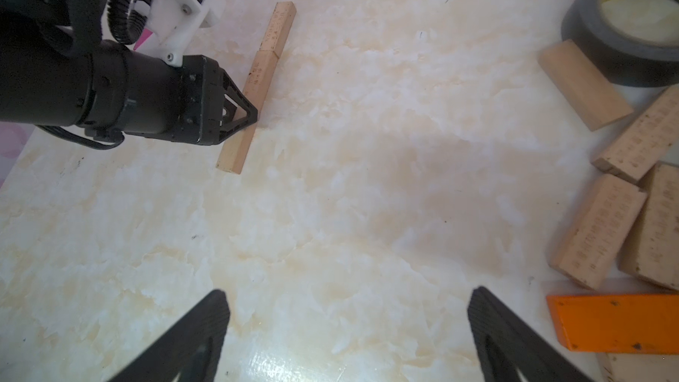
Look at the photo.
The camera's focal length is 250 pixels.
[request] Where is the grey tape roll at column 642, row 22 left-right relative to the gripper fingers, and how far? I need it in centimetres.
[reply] Close to 26 centimetres to the right.
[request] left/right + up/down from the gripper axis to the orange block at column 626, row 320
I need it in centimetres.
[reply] The gripper should go 18 centimetres to the right and 7 centimetres down.
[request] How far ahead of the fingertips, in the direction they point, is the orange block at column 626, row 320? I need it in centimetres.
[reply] 4 centimetres.
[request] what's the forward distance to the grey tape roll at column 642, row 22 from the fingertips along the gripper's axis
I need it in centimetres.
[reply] Looks like 19 centimetres.
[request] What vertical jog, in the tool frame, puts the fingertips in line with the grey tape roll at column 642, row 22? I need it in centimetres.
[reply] It's 9 centimetres up in the gripper's frame.
